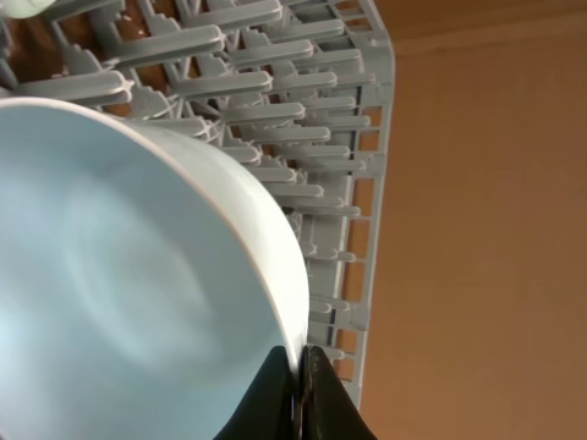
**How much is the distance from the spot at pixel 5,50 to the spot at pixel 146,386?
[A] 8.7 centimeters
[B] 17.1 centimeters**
B

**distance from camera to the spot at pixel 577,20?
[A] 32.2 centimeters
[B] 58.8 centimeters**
B

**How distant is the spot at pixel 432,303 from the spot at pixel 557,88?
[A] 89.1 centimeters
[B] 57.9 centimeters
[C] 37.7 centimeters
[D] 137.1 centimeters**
C

